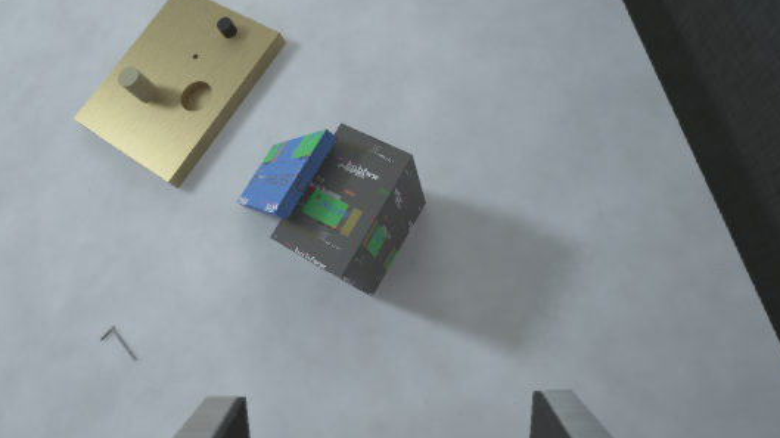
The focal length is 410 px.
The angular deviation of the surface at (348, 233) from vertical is 90°.
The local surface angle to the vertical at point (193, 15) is 90°.
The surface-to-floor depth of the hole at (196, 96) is 10 millimetres.
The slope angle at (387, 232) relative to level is 90°.
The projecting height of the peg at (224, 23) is 11 millimetres.
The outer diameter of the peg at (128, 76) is 22 millimetres.
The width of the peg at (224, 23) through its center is 16 millimetres.
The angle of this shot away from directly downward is 22°.
